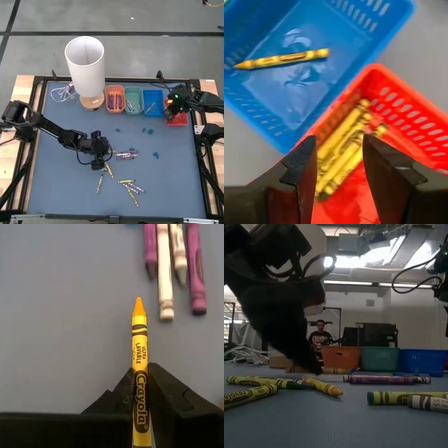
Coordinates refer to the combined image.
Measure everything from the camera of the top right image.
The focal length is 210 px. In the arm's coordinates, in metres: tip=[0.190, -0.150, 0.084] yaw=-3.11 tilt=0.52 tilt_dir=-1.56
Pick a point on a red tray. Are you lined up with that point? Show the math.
Red tray: pixel (447, 132)
Spot straight below the gripper: (330, 146)
Error right in the image: about 0.081 m
Error up in the image: about 0.010 m
Image right, in the arm's axes = (cos(yaw), sin(yaw)) = (cos(-3.11), sin(-3.11)) = (-1.000, -0.032)
Image up, in the arm's axes = (-sin(yaw), cos(yaw)) = (0.032, -1.000)
Move = error right * image right + error up * image up = 0.081 * (-1.000, -0.032) + 0.010 * (0.032, -1.000) = (-0.081, -0.013) m
Target = tip + move = (0.190, -0.150) + (-0.081, -0.013) = (0.109, -0.163) m
Length of the move = sqrt((-0.081)^2 + (-0.013)^2) = 0.082 m
Lined up (within 0.02 m)? 0.082 >= 0.02, so no
